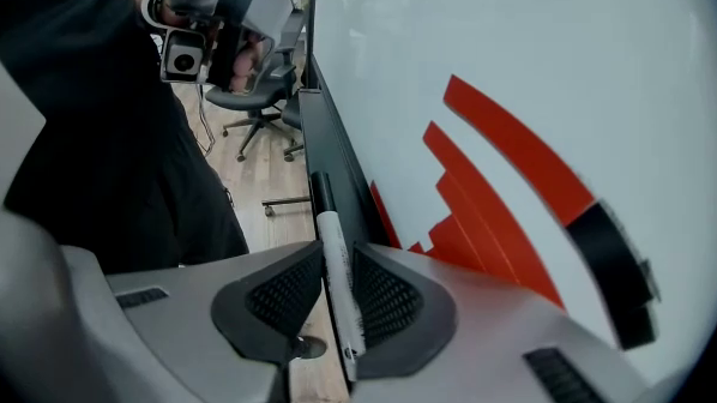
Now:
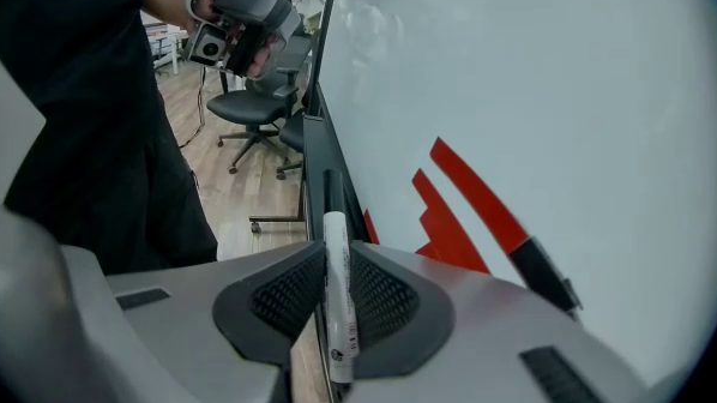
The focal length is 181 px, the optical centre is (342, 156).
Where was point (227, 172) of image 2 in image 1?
[235, 160]
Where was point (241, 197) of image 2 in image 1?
[252, 183]
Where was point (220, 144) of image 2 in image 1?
[224, 134]
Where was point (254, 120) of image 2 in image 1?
[255, 105]
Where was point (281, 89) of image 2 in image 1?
[278, 69]
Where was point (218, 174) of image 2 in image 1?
[227, 164]
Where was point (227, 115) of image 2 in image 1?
[227, 104]
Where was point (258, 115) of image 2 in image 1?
[258, 100]
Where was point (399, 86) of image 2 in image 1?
[397, 36]
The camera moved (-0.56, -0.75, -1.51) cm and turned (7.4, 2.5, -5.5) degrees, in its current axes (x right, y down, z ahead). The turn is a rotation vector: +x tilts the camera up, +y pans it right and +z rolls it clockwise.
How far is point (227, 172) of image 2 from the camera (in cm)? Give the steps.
In image 1: (235, 160)
Lens distortion: too large to triangulate
Depth ≈ 119.7 cm
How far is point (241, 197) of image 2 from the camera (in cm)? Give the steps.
In image 1: (252, 183)
Lens distortion: too large to triangulate
Depth ≈ 108.5 cm
